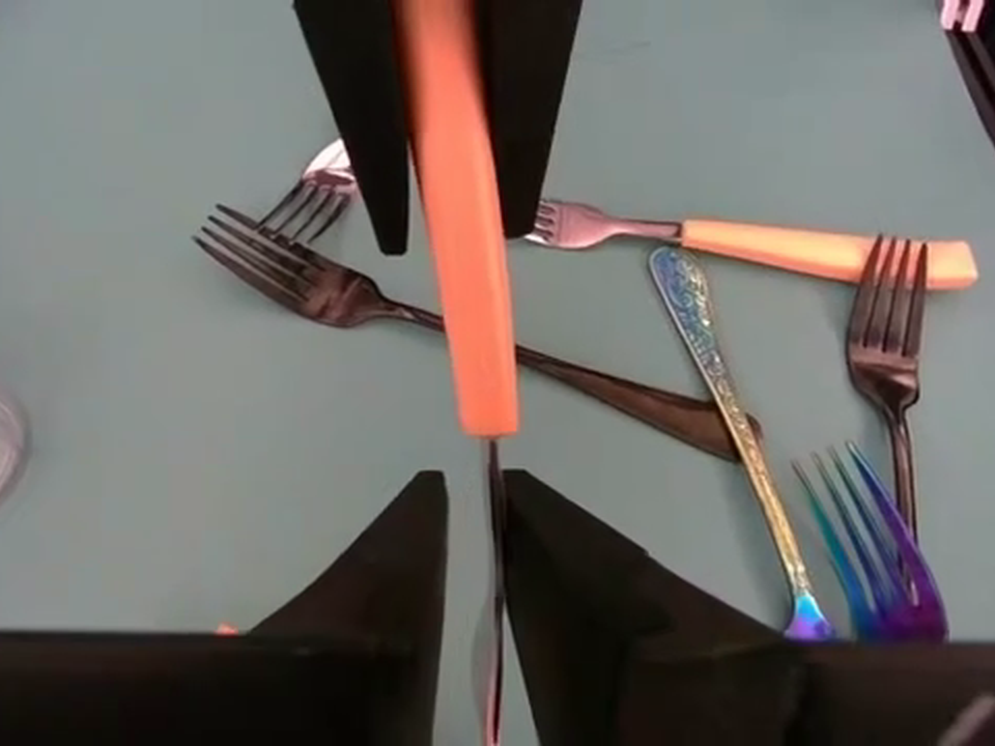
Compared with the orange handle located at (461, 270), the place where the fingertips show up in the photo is lower.
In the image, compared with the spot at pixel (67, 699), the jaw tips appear higher.
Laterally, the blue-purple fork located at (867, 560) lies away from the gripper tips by 13.4 centimeters right.
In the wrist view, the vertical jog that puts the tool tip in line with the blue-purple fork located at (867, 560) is 6.8 centimeters down.
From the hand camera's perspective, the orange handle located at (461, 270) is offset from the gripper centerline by 3.7 centimeters up.
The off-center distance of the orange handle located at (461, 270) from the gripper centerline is 0.2 centimeters left.
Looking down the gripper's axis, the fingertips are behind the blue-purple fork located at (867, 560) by 8.0 centimeters.
